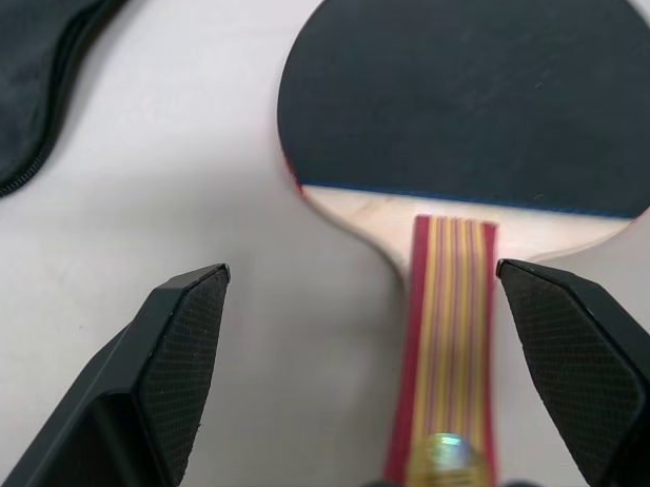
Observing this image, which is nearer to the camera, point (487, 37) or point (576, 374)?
point (576, 374)

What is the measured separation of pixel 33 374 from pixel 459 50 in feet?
0.621

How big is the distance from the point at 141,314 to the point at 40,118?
0.139 m

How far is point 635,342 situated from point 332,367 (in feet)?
0.285

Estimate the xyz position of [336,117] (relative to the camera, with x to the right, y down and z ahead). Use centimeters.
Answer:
(0.4, -4.6, 15.3)

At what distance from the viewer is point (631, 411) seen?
6.2 cm

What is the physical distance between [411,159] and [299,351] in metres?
0.076

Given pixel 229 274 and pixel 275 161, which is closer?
pixel 229 274

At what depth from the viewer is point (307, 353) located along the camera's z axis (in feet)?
0.449

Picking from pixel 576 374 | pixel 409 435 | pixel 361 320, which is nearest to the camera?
pixel 576 374

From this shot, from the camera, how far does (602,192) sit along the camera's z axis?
0.140 meters

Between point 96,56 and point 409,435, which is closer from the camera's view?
point 409,435

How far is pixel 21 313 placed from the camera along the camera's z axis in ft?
0.482

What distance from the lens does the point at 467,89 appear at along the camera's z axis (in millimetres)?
146

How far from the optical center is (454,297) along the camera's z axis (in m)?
0.117

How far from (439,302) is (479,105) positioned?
0.240ft

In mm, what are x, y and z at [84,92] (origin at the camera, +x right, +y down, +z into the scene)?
(-103, -65, 175)

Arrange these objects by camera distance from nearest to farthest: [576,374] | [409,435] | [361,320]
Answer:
[576,374] < [409,435] < [361,320]

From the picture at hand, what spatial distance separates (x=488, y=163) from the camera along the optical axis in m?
0.144

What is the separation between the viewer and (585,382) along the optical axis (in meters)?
0.072

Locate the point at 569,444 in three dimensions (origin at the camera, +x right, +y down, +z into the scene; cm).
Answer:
(4.5, 3.7, 7.6)

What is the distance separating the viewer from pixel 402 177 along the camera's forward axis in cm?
14.3
